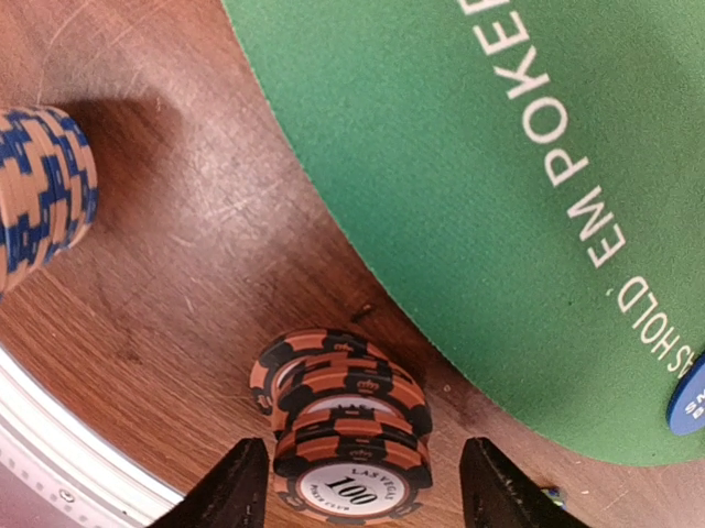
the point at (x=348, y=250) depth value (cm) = 8.1
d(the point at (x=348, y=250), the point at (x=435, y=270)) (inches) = 0.8
